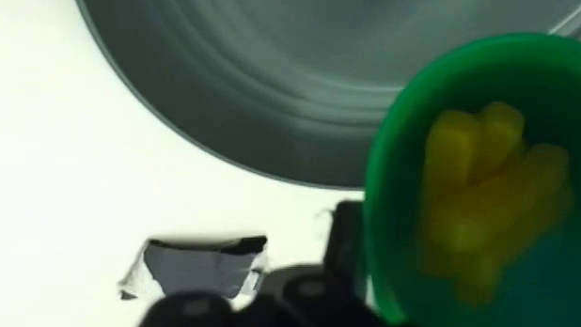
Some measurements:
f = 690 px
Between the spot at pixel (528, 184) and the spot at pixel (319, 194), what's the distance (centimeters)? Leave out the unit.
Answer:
21.0
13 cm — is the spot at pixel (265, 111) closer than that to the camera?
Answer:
no
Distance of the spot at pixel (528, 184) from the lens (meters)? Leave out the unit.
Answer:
0.167
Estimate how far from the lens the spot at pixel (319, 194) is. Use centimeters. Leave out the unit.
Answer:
37.2
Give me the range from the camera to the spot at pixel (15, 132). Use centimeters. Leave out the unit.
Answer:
29.6
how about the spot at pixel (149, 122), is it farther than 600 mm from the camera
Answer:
no
